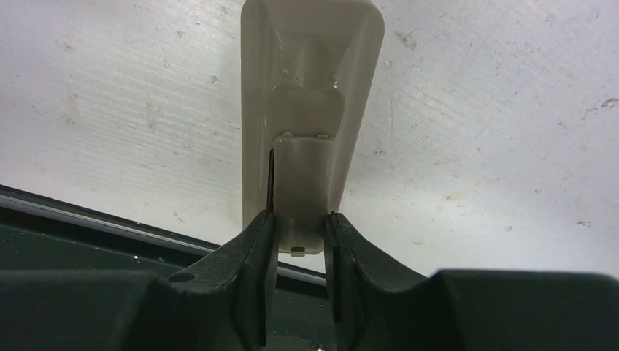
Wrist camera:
Say how far the surface at column 327, row 39 is from the surface at column 272, row 336.
Answer: Around 269 millimetres.
How far off is the surface at column 43, row 147 from whoever took this picture?
Answer: Around 152 millimetres.
Could you estimate how far the surface at column 272, row 336 is from the camera?
Answer: Around 288 millimetres.
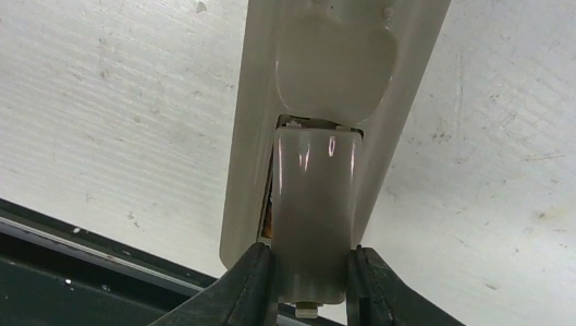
Say how far the surface at column 99, row 174 is from the surface at column 321, row 258.
Answer: Around 93 millimetres.
How far off is the surface at column 321, row 258 from whoever took this picture?
Answer: Around 134 millimetres.
Could you estimate how far the surface at column 173, row 109 is from the camera?
Answer: Around 158 millimetres.
